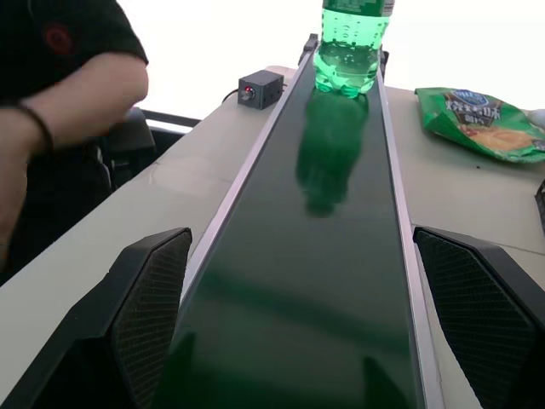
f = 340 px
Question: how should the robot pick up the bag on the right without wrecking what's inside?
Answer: pinch an edge gently, don't squeeze

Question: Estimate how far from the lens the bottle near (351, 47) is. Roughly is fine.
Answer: roughly 29 cm

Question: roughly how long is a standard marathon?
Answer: about 42 km, or 26 miles

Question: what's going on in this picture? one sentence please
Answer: a gripper's two black fingers point along a long, dark, shiny strip with a green bottle at the far end, while a person sits to the left and a green snack bag lies on the right.

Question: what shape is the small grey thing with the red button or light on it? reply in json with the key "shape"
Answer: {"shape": "box"}

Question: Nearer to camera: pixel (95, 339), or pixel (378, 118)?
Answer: pixel (95, 339)

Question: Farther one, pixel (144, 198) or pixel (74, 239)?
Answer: pixel (144, 198)

